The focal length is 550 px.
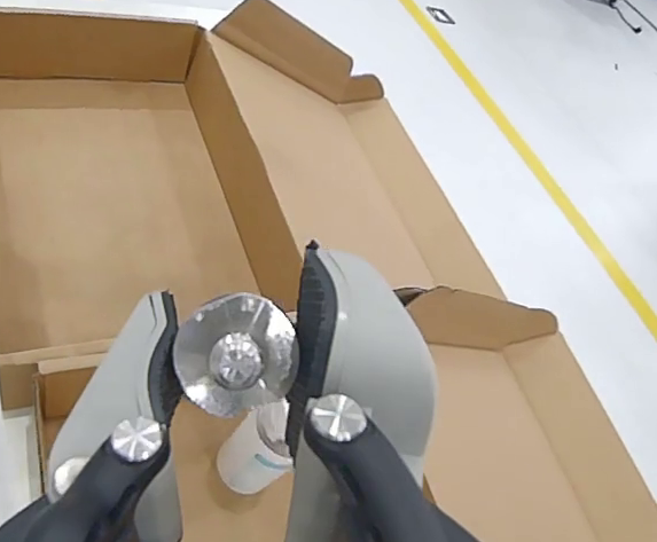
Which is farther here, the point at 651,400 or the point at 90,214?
the point at 651,400

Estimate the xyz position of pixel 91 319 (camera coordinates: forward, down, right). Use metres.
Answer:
(0.376, 0.035, -0.172)

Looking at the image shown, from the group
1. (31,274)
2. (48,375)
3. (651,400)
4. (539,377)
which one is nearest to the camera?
(48,375)

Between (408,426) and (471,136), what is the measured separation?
6.613 ft

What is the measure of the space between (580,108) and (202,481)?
266.6cm

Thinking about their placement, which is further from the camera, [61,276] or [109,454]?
[61,276]

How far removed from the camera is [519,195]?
75.33 inches

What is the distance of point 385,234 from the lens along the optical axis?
0.539 meters

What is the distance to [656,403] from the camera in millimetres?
1601

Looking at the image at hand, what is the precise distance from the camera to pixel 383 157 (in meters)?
0.638

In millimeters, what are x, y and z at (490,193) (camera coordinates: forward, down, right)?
(1839, -247, 507)

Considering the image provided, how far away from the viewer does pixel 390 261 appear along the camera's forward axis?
1.667 feet

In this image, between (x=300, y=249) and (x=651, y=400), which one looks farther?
(x=651, y=400)

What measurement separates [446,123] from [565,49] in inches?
54.67

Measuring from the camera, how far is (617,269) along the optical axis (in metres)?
1.917

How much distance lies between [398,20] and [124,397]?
2.469m

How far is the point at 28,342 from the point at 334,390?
0.324 meters

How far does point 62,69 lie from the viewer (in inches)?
19.14

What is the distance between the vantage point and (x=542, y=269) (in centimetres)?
172.6

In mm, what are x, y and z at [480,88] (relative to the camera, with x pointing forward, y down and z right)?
(2261, -715, 588)

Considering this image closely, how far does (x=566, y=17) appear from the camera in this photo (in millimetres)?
3277

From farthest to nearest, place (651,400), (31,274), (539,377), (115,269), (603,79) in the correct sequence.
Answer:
(603,79), (651,400), (539,377), (115,269), (31,274)

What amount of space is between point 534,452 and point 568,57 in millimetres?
2903
